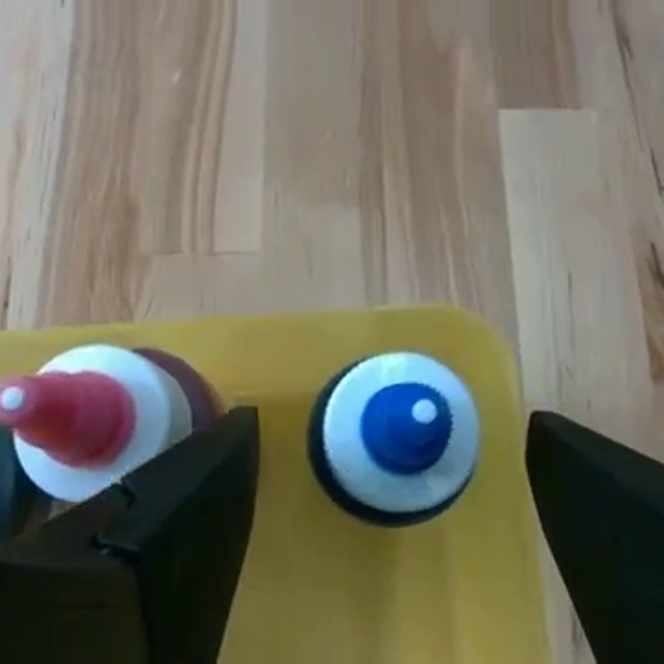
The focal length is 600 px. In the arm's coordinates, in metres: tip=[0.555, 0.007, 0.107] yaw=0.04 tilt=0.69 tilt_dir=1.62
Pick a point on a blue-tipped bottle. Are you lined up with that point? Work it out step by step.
Blue-tipped bottle: at (399, 434)
Spot straight below the gripper: (406, 442)
Offset right in the image ≈ -0.003 m
Offset up in the image ≈ -0.002 m
Image right, in the arm's axes = (cos(yaw), sin(yaw)) = (cos(0.04), sin(0.04)) = (0.999, 0.040)
Image up, in the arm's axes = (-sin(yaw), cos(yaw)) = (-0.040, 0.999)
Move = offset right × image right + offset up × image up = -0.003 × (0.999, 0.040) + (-0.002) × (-0.040, 0.999) = (-0.003, -0.002) m
New position = tip + move = (0.555, 0.007) + (-0.003, -0.002) = (0.552, 0.005) m
Length of the move = √((-0.003)² + (-0.002)²) = 0.004 m
Lined up (within 0.02 m)? 0.004 < 0.02, so yes
